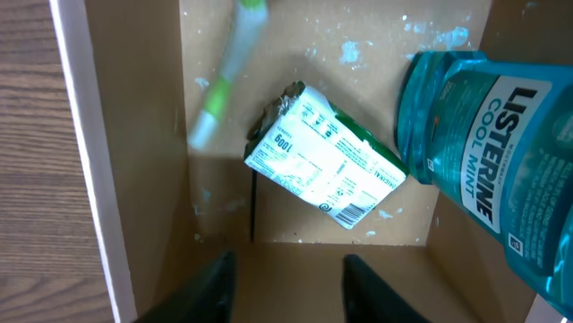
- the bottle near (484, 131) distance (gripper tips): 9.2cm
- Aim at the toothbrush near (252, 13) image vertical direction: up
- required lateral move for the toothbrush near (252, 13): left
- end effector approach distance the toothbrush near (252, 13): 11.7cm
